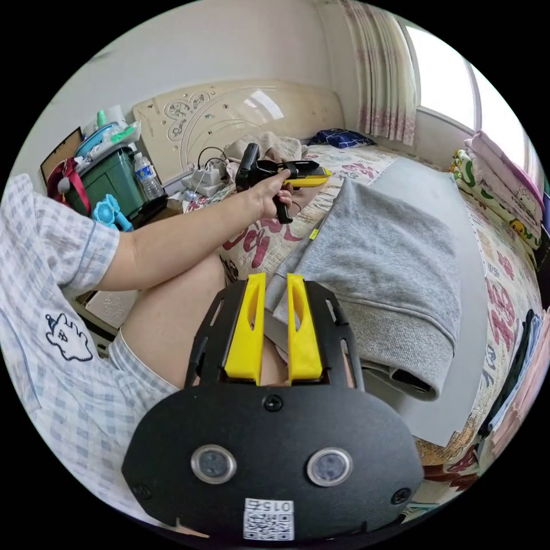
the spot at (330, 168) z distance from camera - 67 centimeters
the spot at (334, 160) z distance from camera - 75 centimeters
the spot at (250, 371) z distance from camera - 6 centimeters
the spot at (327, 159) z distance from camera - 77 centimeters
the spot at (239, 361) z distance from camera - 6 centimeters
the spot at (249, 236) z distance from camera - 40 centimeters
